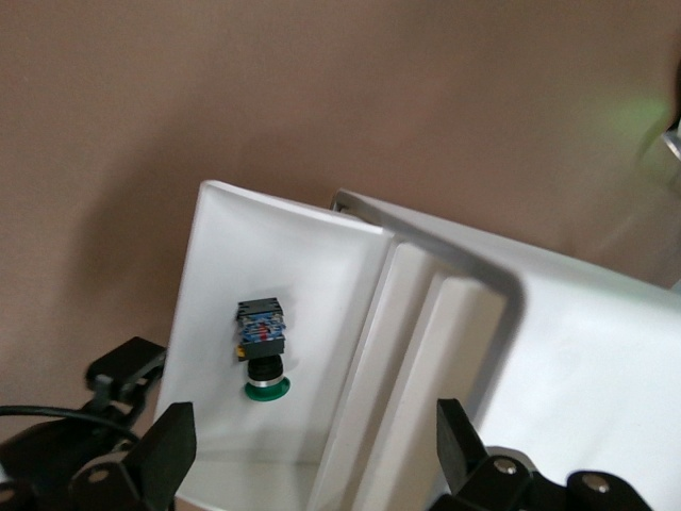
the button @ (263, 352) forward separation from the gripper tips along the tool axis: 15.6 centimeters.
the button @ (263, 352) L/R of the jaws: Left.
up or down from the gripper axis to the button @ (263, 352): Down.
